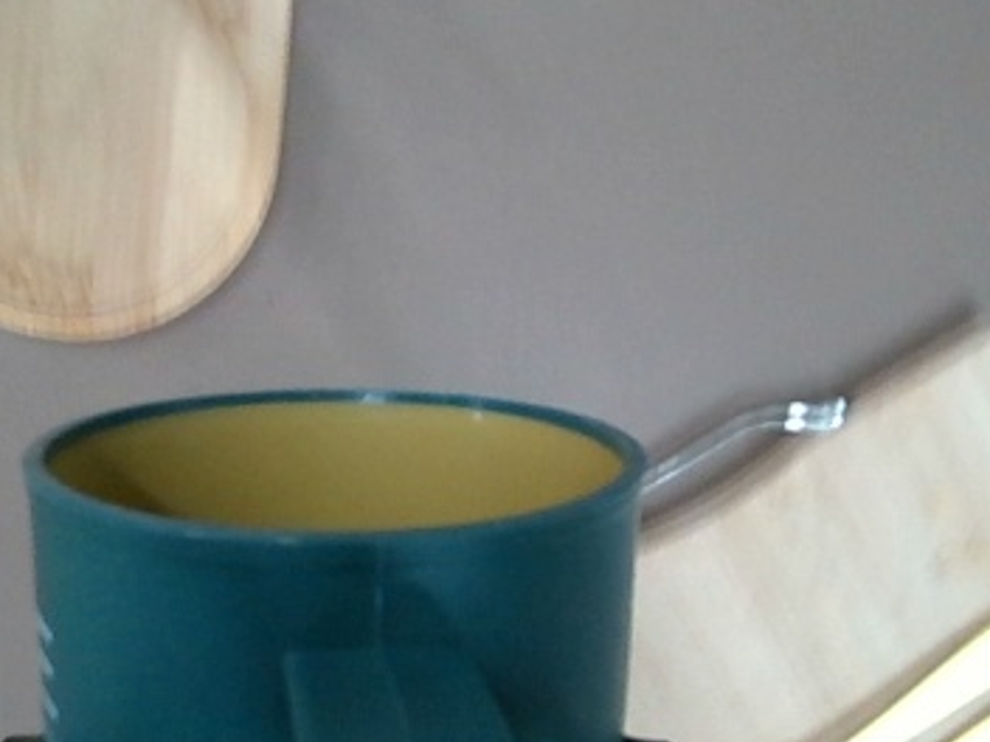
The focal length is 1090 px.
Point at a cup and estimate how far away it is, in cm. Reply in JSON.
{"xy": [336, 611], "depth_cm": 10.7}
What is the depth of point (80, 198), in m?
0.355
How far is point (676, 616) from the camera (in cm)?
40.6
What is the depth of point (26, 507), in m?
0.388
